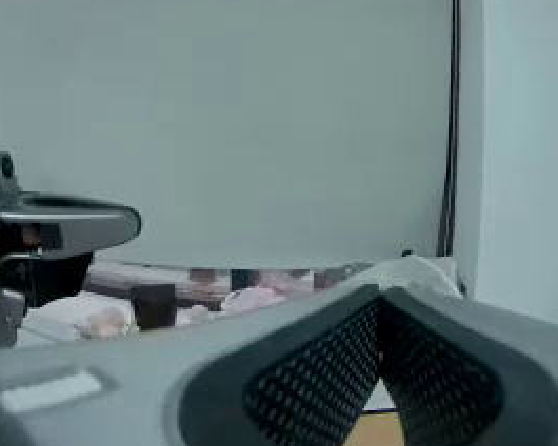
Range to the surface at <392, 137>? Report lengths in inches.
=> Roughly 50 in
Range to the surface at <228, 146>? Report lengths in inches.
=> Roughly 53 in
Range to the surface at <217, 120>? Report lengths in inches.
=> Roughly 53 in
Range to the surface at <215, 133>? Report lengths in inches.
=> Roughly 53 in
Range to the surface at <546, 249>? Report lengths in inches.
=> Roughly 40 in
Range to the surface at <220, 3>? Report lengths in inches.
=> Roughly 48 in
